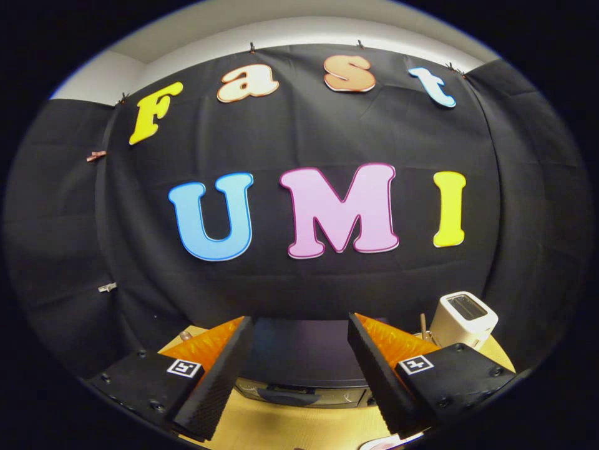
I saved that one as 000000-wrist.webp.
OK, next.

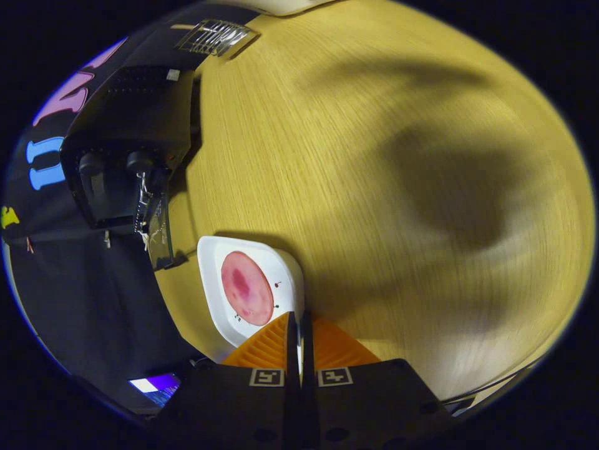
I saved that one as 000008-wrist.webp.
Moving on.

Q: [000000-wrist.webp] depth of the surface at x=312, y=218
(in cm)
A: 61.4
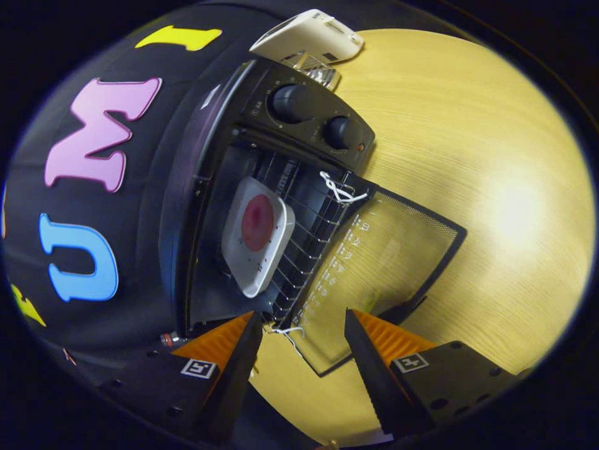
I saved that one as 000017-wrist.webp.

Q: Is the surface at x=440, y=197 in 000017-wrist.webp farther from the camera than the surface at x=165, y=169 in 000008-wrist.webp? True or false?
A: False
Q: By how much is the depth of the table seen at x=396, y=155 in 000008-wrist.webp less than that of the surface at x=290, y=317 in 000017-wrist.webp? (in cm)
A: 14.8
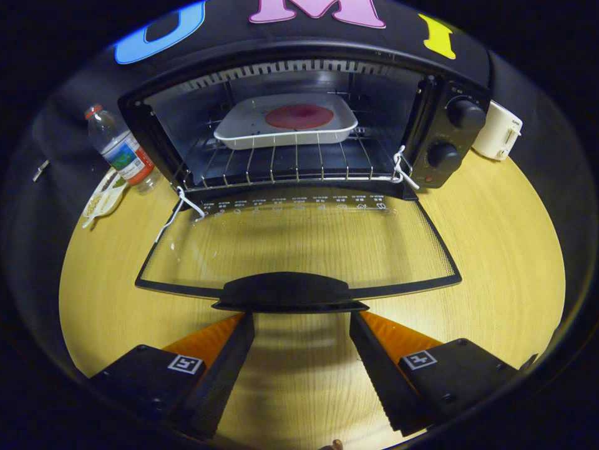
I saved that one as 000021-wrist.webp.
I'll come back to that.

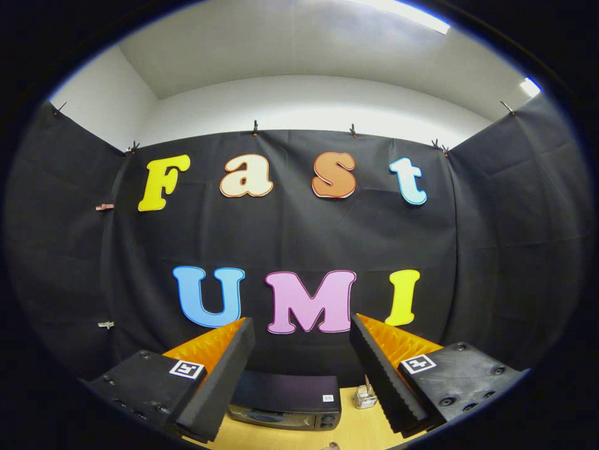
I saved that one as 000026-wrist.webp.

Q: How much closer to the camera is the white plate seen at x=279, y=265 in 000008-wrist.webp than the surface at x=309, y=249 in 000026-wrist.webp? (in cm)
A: 66.2
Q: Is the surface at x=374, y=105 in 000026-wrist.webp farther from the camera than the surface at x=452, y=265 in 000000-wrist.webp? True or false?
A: True
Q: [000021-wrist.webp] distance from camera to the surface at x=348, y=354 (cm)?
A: 12.4
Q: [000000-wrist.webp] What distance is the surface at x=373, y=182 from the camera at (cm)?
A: 58.4
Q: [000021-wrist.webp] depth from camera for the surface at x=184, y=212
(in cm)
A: 20.1
